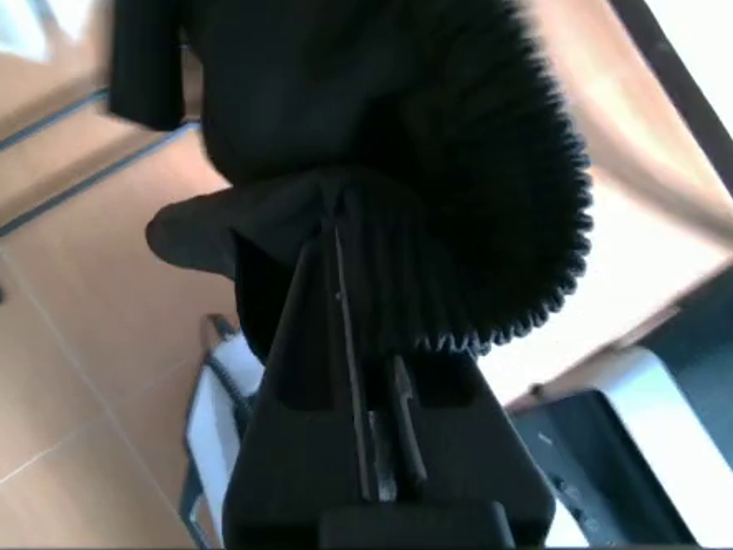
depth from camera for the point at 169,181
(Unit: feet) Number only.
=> 3.9
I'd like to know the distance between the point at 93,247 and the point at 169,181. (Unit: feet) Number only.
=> 0.7
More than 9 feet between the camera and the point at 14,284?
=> no
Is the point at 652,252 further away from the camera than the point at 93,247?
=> yes
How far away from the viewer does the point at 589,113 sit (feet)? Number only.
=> 4.9
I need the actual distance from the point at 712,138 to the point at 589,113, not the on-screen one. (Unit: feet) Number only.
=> 1.1
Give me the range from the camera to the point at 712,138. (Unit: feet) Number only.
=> 5.0
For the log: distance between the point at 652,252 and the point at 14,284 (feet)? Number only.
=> 5.1
